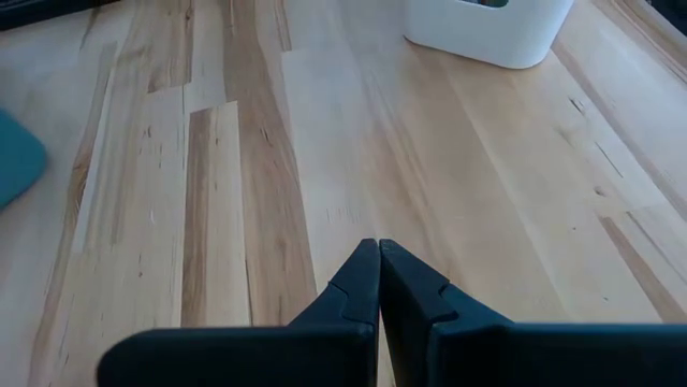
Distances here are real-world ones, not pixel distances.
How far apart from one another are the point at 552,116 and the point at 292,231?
20.4cm

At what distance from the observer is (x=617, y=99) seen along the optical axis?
9.88 inches

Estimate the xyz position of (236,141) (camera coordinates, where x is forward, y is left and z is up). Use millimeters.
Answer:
(282, 92, 42)

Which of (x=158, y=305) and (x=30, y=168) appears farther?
(x=30, y=168)

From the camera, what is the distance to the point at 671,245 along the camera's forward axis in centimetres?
19.7

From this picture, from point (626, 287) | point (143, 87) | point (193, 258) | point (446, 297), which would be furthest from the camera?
point (143, 87)

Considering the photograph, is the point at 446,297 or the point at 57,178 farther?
the point at 57,178

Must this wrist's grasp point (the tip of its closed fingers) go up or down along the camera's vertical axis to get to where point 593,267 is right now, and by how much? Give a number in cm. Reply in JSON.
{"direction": "down", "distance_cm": 2.4}

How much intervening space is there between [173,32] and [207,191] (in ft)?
0.718

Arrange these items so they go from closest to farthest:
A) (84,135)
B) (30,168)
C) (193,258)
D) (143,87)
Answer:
(193,258), (30,168), (84,135), (143,87)

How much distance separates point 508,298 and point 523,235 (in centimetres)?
4.0

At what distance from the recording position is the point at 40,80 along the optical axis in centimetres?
36.1

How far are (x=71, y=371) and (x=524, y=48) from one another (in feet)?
1.245

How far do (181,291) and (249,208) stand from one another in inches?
2.74

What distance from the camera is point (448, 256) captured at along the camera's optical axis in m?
0.213

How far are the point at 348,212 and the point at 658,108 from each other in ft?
0.754

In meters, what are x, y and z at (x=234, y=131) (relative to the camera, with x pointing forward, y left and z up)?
(0.288, 0.096, 0.051)

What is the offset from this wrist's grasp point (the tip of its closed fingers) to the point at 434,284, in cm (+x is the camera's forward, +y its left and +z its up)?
(-3.6, -0.7, -0.1)

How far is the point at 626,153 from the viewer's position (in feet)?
0.752

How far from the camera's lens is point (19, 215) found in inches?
10.82

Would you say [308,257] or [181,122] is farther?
[181,122]

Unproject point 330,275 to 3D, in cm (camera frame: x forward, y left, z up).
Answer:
(21.7, 1.2, -5.1)

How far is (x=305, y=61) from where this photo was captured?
31.8cm

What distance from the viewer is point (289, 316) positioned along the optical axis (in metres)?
0.208

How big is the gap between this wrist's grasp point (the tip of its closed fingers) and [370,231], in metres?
0.119

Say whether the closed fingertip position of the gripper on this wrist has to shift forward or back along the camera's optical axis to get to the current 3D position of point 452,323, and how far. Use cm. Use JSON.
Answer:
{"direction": "back", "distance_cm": 5.1}

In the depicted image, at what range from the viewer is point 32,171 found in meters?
0.283
